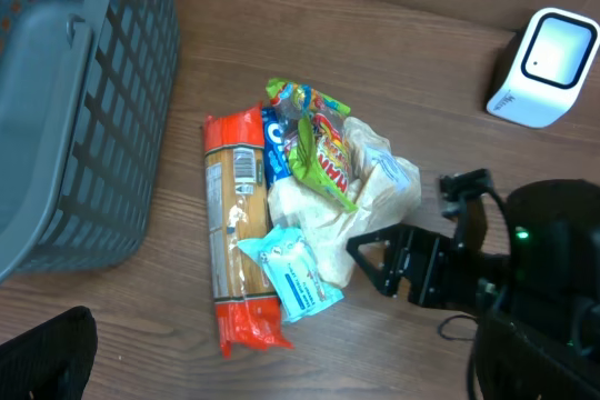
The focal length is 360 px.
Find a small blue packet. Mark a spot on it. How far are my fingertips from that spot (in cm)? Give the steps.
Where the fingertips would meet: pixel (277, 328), depth ≈ 9.5 cm
Small blue packet: pixel (281, 251), depth ≈ 39.1 cm
Ahead = object depth - fingertip depth = 39.1 - 9.5 = 29.6 cm
Right of the fingertips ≈ 0.1 cm
Down from the fingertips ≈ 2.1 cm
Distance = √(ahead² + right² + down²) = √(29.6² + 0.1² + 2.1²) = 29.7 cm
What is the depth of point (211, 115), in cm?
50.5
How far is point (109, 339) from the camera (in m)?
0.430
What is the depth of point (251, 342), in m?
0.389
